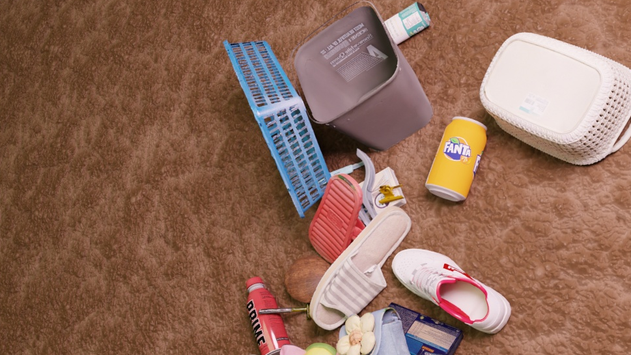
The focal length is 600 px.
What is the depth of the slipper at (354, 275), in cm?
113.0
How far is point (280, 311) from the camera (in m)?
1.198
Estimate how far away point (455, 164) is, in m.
1.061
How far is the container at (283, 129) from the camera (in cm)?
119.8
